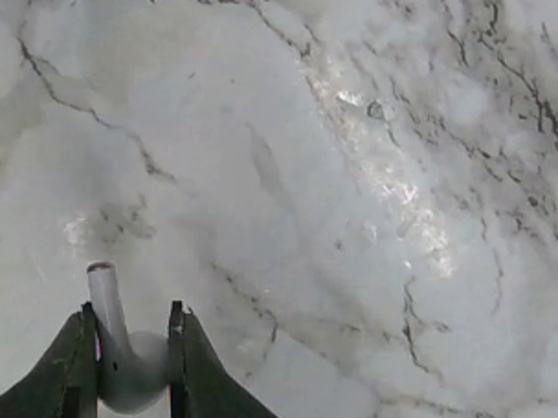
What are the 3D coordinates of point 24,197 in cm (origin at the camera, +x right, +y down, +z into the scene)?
(-6.9, -0.3, 18.9)

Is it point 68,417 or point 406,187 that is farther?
point 406,187

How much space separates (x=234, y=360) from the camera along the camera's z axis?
21.0 centimetres

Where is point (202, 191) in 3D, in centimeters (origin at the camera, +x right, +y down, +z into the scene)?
(-2.1, -0.5, 19.5)

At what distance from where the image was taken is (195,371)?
10.8 centimetres

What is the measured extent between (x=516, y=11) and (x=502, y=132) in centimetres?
3.1

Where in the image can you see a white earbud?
[125,374]

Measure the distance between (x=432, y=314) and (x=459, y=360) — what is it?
0.017m

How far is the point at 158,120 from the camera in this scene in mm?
189

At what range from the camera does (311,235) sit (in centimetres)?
20.3

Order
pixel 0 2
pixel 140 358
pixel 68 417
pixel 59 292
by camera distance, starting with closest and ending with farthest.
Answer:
1. pixel 68 417
2. pixel 140 358
3. pixel 0 2
4. pixel 59 292

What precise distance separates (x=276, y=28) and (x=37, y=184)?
75mm

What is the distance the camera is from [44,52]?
0.590 feet

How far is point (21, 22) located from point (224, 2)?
0.052 m

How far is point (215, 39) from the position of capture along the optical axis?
0.608ft

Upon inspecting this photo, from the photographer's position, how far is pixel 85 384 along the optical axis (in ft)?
0.351

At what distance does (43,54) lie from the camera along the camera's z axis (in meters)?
0.180

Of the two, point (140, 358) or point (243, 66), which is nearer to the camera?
point (140, 358)
